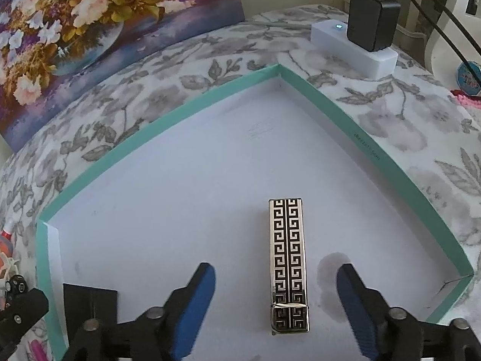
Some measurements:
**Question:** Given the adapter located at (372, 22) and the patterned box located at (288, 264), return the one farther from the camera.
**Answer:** the adapter

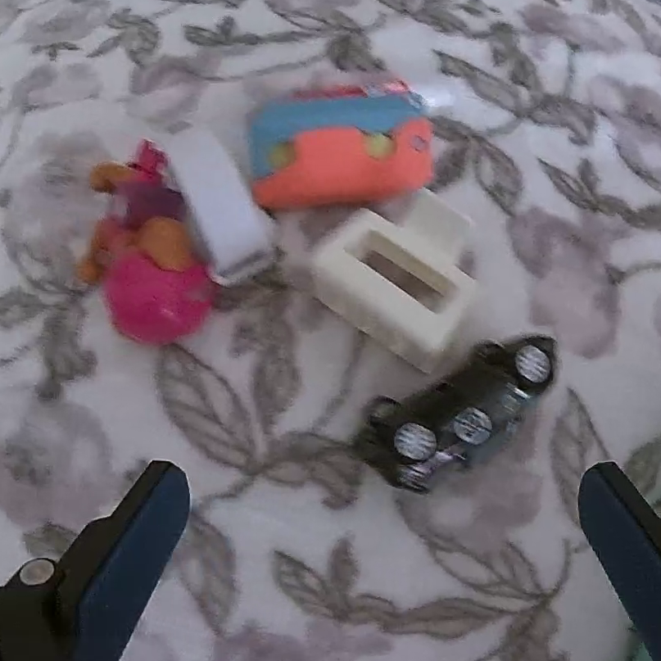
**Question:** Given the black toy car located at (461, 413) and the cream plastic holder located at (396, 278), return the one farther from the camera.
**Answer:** the cream plastic holder

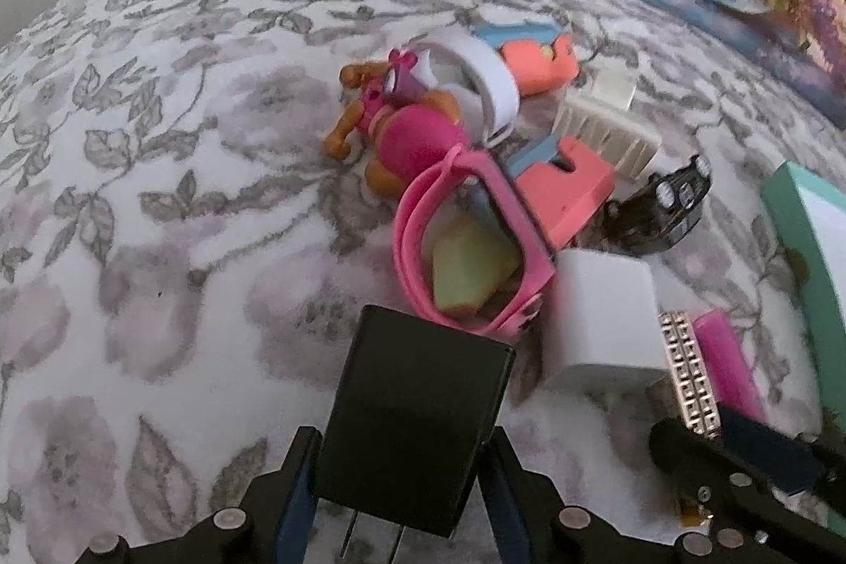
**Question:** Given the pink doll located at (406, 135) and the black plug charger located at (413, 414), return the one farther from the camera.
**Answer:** the pink doll

